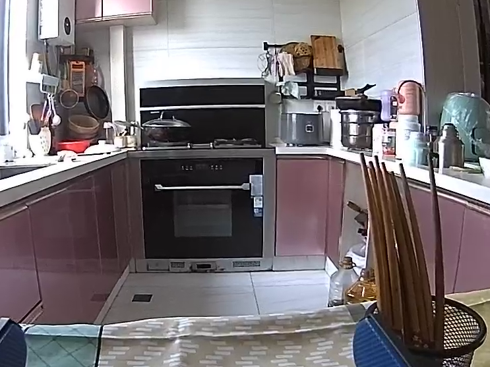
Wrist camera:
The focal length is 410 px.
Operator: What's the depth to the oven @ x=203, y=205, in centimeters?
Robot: 251.9 cm.
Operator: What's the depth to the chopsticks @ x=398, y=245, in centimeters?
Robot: 27.8 cm.
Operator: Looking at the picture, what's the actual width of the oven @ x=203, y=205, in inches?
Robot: 31.8 in.
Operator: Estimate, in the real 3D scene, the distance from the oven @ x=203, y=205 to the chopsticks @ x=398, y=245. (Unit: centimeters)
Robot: 224.2 cm.
